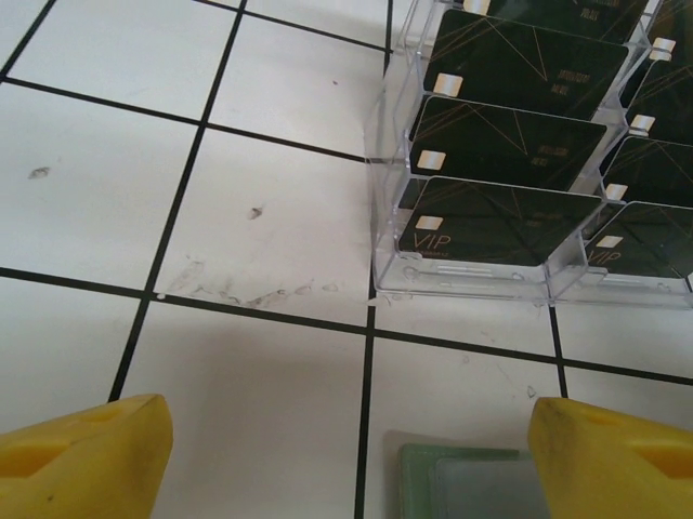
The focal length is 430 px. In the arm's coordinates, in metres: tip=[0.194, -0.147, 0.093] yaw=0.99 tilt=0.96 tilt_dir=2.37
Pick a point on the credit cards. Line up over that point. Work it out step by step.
Credit cards: pixel (509, 130)
Going straight down, the gripper lands at: (292, 444)
Error right in the image ≈ 0.076 m
Error up in the image ≈ 0.121 m
Image right, in the arm's axes = (cos(yaw), sin(yaw)) = (cos(0.99), sin(0.99)) = (0.549, 0.836)
Image up, in the arm's axes = (-sin(yaw), cos(yaw)) = (-0.836, 0.549)
Move = error right * image right + error up * image up = 0.076 * (0.549, 0.836) + 0.121 * (-0.836, 0.549) = (-0.059, 0.130) m
Goal = tip + move = (0.194, -0.147) + (-0.059, 0.130) = (0.135, -0.017) m
Distance to move = sqrt((-0.059)^2 + 0.130^2) = 0.143 m
Lined up already (within 0.02 m)? 0.143 >= 0.02, so no
